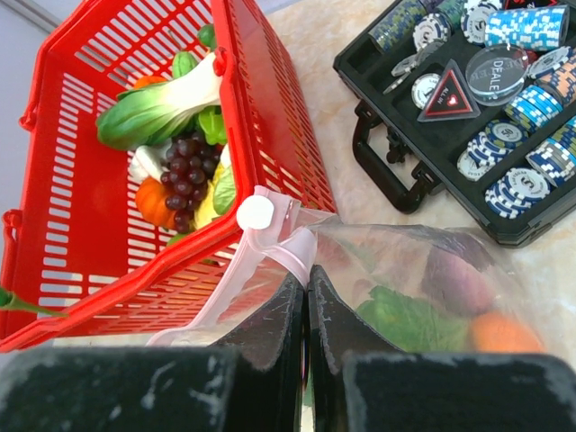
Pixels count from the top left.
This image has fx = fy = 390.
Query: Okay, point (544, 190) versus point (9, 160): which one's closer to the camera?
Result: Point (544, 190)
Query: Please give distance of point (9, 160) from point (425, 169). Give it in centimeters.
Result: 78.0 centimetres
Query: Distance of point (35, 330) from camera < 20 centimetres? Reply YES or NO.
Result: NO
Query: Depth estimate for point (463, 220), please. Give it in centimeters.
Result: 40.4 centimetres
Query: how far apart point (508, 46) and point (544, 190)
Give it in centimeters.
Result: 15.2 centimetres
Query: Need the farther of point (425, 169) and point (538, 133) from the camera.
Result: Point (425, 169)
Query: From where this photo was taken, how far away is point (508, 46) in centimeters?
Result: 37.1 centimetres
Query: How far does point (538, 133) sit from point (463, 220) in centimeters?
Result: 11.1 centimetres
